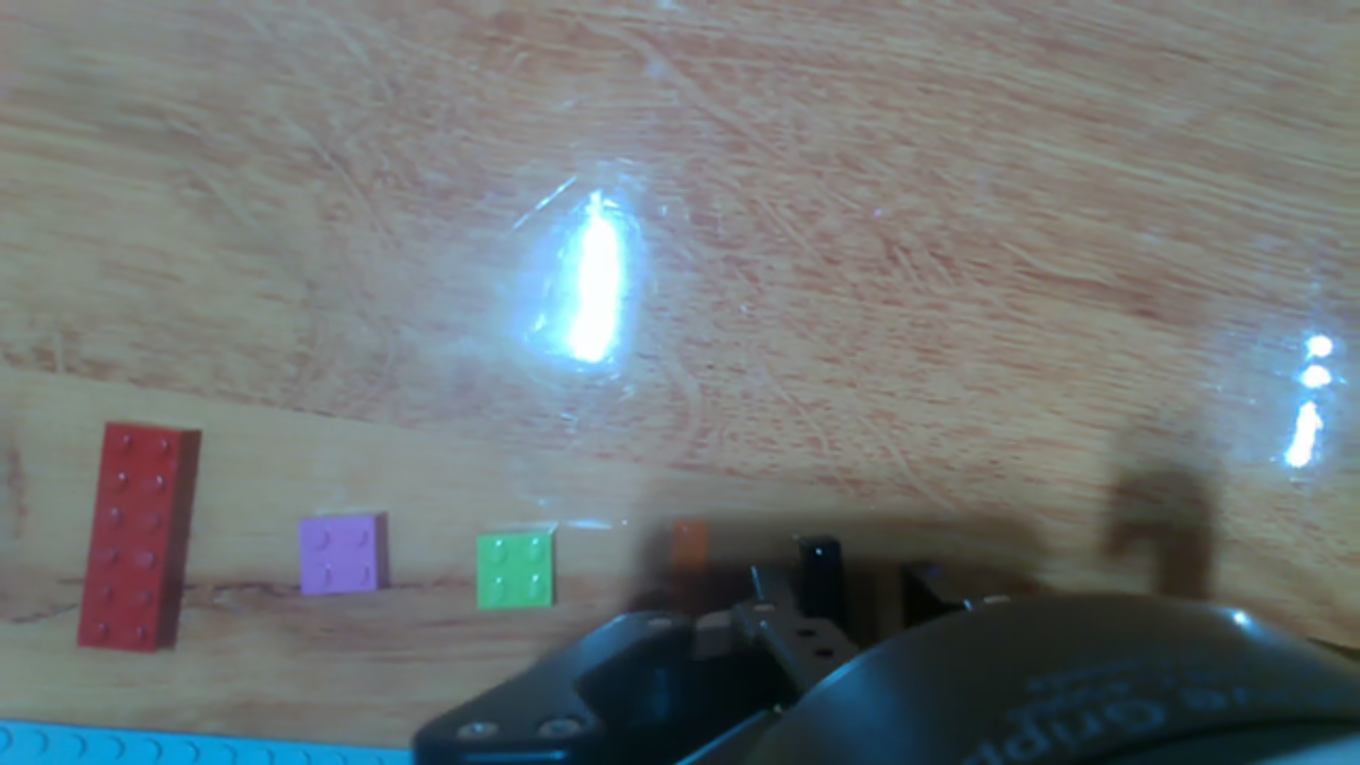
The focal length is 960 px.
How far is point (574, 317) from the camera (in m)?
0.222
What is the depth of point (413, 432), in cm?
22.0
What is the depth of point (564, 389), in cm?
22.2
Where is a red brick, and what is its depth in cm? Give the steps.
Position in the image: (139, 536)
Edges: (125, 649), (153, 426)
Span in the image = √((153 - 125)² + (649 - 426)²) = 225 px
Real span ≈ 4.8 cm
Distance from the camera = focal length × real span / span in the image = 960 × 4.8 / 225 = 20.5 cm
